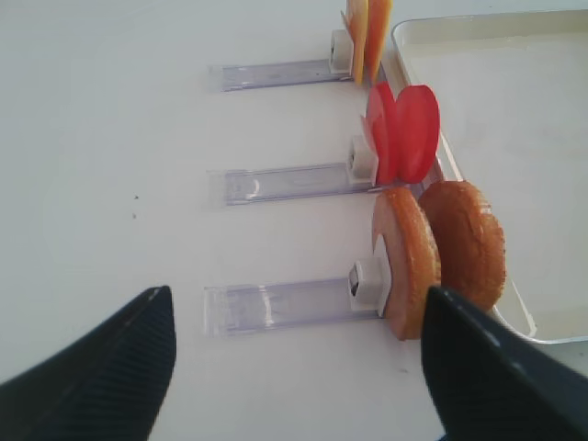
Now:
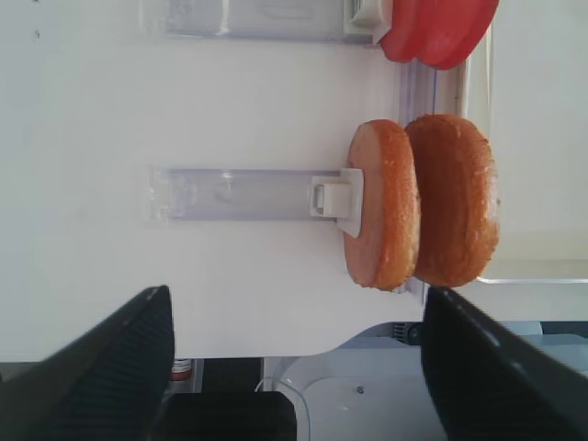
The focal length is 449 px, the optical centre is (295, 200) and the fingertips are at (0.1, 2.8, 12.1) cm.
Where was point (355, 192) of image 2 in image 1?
[382, 260]
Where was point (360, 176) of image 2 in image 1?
[382, 242]
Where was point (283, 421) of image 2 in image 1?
out of view
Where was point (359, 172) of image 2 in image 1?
[381, 238]
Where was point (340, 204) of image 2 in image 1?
[372, 272]
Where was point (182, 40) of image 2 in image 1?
[237, 209]
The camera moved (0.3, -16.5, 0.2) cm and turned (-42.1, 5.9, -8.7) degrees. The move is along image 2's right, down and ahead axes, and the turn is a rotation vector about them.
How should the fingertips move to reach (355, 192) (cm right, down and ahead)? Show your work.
In image 1: (382, 260)
Lens distortion: small
With the camera's turn undone = (382, 260) rotated by (42.1, -5.9, 8.7) degrees = (362, -93)
Shift in y = -93 - 192 = -285 px
Pixels from centre = -93 - 200 = -293 px
Depth = (focal length · move down - pixels from centre · move ahead) / shift = (449 · (-16.5) - (-293) · 0.2) / (-285) = (-7408.5 - (-58.6)) / (-285) = -7349.9 / (-285) = 25.8 cm
Right of the camera = (x - centre x) · depth / focal length = (355 - 295) · 25.8 / 449 = 3.4 cm
Down from the camera = (y - centre y) · depth / focal length = (192 - 200) · 25.8 / 449 = -0.5 cm
From the fingertips = (right, down, depth) - fingertips = (3.4, -0.5, 25.8) - (0.1, 2.8, 12.1) = (3.3, -3.3, 13.7) cm
Would closing now pinch that exact spot? no
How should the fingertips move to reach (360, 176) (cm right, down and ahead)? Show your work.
In image 1: (382, 242)
Lens distortion: small
With the camera's turn undone = (382, 242) rotated by (42.1, -5.9, 8.7) degrees = (368, -118)
Shift in y = -118 - 176 = -294 px
Pixels from centre = -118 - 200 = -318 px
Depth = (focal length · move down - pixels from centre · move ahead) / shift = (449 · (-16.5) - (-318) · 0.2) / (-294) = (-7408.5 - (-63.6)) / (-294) = -7344.9 / (-294) = 25.0 cm
Right of the camera = (x - centre x) · depth / focal length = (360 - 295) · 25.0 / 449 = 3.6 cm
Down from the camera = (y - centre y) · depth / focal length = (176 - 200) · 25.0 / 449 = -1.3 cm
From the fingertips = (right, down, depth) - fingertips = (3.6, -1.3, 25.0) - (0.1, 2.8, 12.1) = (3.5, -4.1, 12.9) cm
Would closing now pinch that exact spot? no
